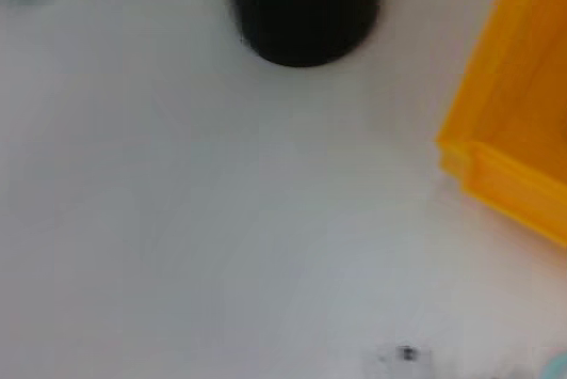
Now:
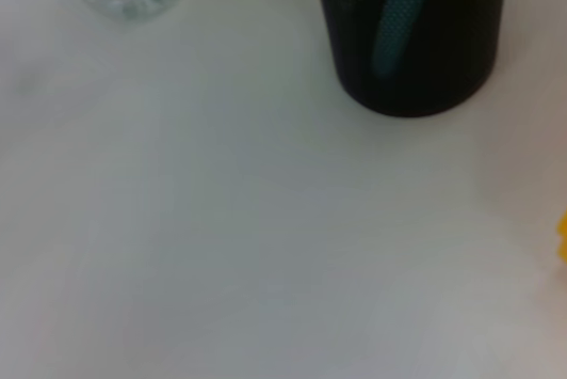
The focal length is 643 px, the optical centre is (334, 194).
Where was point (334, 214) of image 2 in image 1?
[250, 162]
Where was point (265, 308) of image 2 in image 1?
[202, 251]
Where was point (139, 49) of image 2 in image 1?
[40, 33]
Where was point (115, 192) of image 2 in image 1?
[42, 170]
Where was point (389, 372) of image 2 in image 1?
[317, 286]
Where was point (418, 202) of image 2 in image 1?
[323, 141]
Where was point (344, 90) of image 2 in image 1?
[244, 50]
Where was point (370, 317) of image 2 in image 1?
[295, 244]
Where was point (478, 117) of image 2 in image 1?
[364, 62]
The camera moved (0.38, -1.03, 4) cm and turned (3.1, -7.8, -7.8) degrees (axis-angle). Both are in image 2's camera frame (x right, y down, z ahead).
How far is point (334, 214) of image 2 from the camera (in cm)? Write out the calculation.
Match in image 1: (250, 162)
Lens distortion: small
Without the rotation = (250, 162) rotated by (-3.1, 7.8, 7.8) degrees = (341, 192)
Parallax in y = 192 - 214 = -22 px
Pixels from centre = 192 - 194 = -2 px
Depth = (focal length * move down - pixels from centre * move ahead) / parallax = (643 * (-1.03) - (-2) * 4) / (-22) = (-662.29 - (-8)) / (-22) = -654.29 / (-22) = 29.7 cm
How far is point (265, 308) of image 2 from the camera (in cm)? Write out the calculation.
Match in image 1: (202, 251)
Lens distortion: small
Without the rotation = (202, 251) rotated by (-3.1, 7.8, 7.8) degrees = (282, 272)
Parallax in y = 272 - 308 = -36 px
Pixels from centre = 272 - 194 = 78 px
Depth = (focal length * move down - pixels from centre * move ahead) / parallax = (643 * (-1.03) - 78 * 4) / (-36) = (-662.29 - 312) / (-36) = -974.29 / (-36) = 27.1 cm
